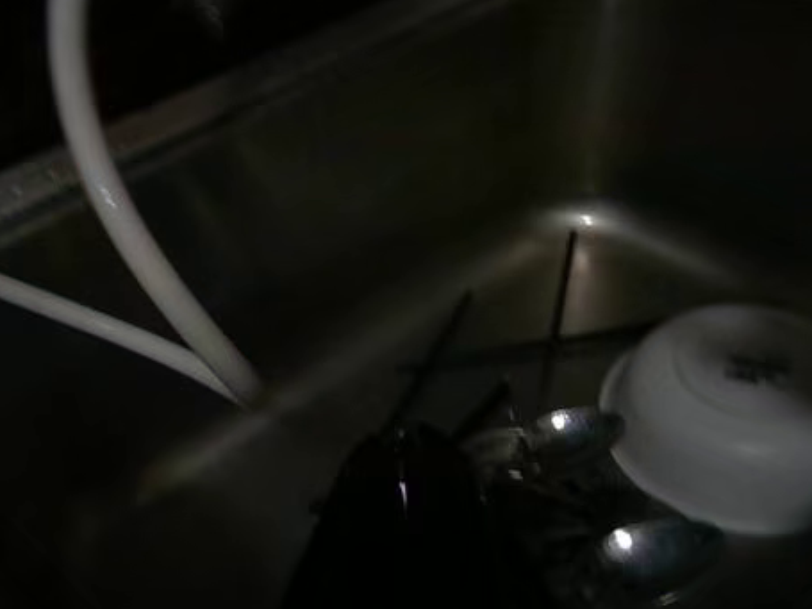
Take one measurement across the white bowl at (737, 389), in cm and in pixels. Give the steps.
Real size ≈ 13.4 cm
Edge pixels: (716, 524), (750, 307)
Size in the image = √((750 − 716)² + (524 − 307)²) = 220 px
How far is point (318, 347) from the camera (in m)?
0.498
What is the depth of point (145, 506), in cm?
43.7
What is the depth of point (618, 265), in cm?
53.5
